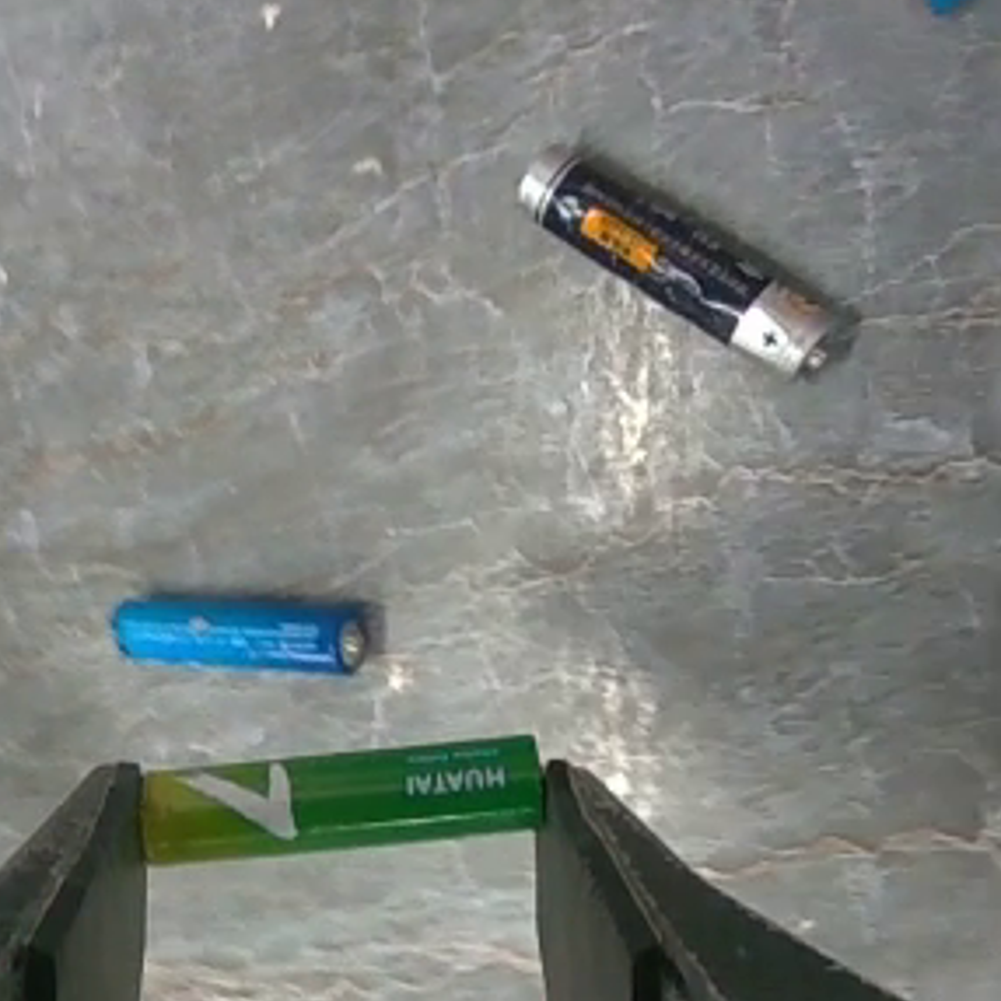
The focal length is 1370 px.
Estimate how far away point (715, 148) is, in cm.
16.8
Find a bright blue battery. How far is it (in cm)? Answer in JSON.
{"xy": [173, 628], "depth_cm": 21.3}
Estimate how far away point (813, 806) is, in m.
0.180
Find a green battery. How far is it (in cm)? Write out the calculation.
Position in the image: (435, 792)
Opposite edges: (336, 753), (346, 847)
Apparent size = √((346 − 336)² + (847 − 753)²) = 95 px
Physical size ≈ 1.0 cm
Depth = focal length × physical size / apparent size = 1370 × 1.0 / 95 = 14.4 cm
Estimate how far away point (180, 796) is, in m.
0.146
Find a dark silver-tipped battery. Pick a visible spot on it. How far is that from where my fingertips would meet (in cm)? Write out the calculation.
Where the fingertips would meet: at (344, 807), depth ≈ 14.9 cm
Dark silver-tipped battery: at (687, 267), depth ≈ 16.4 cm
Forward = object depth − fingertip depth = 16.4 − 14.9 = 1.5 cm
Right of the fingertips ≈ 4.1 cm
Down from the fingertips ≈ -6.3 cm
Distance = √(forward² + right² + down²) = √(1.5² + 4.1² + (-6.3)²) = 7.7 cm
